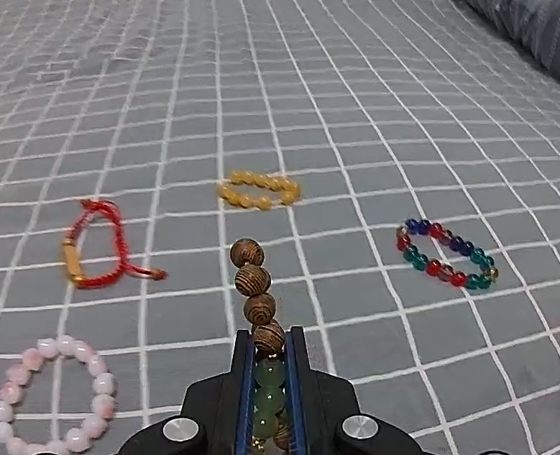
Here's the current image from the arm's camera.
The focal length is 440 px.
Query: how far is point <328, 233> from point <1, 38> in real life
Result: 729 millimetres
Query: Calculate the distance from point <72, 146> to point <165, 383>.
Result: 271 millimetres
Query: Identify whichever of point <72, 146> and point <344, 301> lies farther from the camera.
Result: Point <72, 146>
Query: How far apart, point to point, are point <412, 305> and point <344, 301>?
Result: 43 millimetres
Query: I want to know how far point <165, 383> is from the camera.
Result: 214 millimetres
Query: checking depth order, point <1, 38> or point <495, 210> nearer the camera?
Result: Point <495, 210>
Query: distance from camera to point <328, 233>?
Result: 303 millimetres
